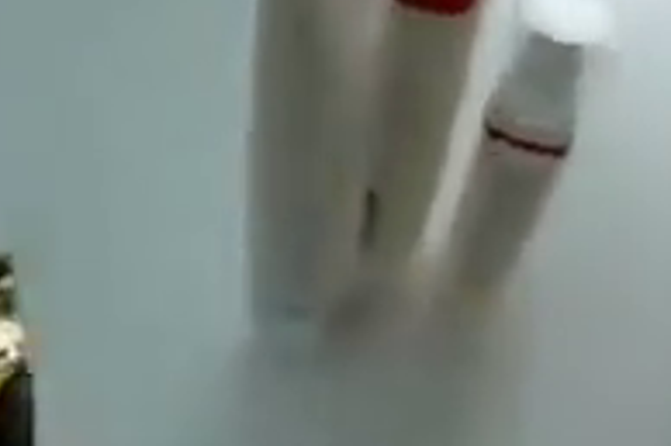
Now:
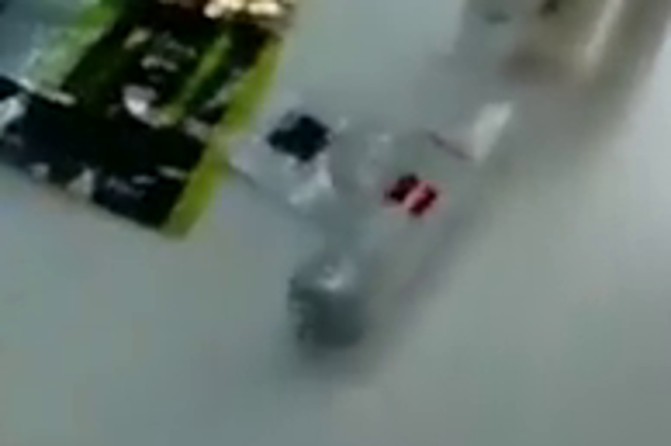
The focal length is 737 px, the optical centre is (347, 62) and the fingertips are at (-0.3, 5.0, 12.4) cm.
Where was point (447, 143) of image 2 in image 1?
out of view
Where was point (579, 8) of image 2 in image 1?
[406, 225]
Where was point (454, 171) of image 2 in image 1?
out of view
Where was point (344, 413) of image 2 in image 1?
out of view
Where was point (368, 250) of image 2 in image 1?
out of view
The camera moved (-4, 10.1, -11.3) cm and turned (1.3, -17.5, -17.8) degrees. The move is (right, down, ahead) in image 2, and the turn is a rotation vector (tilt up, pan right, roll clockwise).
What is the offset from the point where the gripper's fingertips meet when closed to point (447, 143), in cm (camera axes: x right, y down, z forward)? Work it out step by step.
In image 1: out of view, so can't triangulate
Depth by eye ≈ 26.4 cm
Right of the camera = (x − centre x) × depth ÷ focal length = (447 − 347) × 26.4 ÷ 737 = 3.6 cm
Down from the camera = (y − centre y) × depth ÷ focal length = (143 − 62) × 26.4 ÷ 737 = 2.9 cm
Offset = (right, down, depth) − fingertips = (3.6, 2.9, 26.4) − (-0.3, 5.0, 12.4) = (3.9, -2.1, 14.0) cm
If I closed now, would that point be between the fingertips? no
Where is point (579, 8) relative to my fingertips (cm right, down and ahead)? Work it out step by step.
In image 1: (406, 225)
Lens distortion: small
With the camera's turn undone = (406, 225) rotated by (-1.3, 17.5, 17.8) degrees = (582, 301)
Shift in y = 301 − 8 = 293 px
Pixels from centre = 301 − 62 = 239 px
Depth = (focal length × move down − pixels from centre × move ahead) ÷ shift = (737 × 10.1 − 239 × (-11.3)) ÷ 293 = (7443.7 − (-2700.7)) ÷ 293 = 10144.4 ÷ 293 = 34.6 cm
Right of the camera ≈ 11.3 cm
Down from the camera ≈ -2.6 cm
Offset = (right, down, depth) − fingertips = (11.3, -2.6, 34.6) − (-0.3, 5.0, 12.4) = (11.6, -7.6, 22.2) cm
If I closed now, would that point be between the fingertips? no
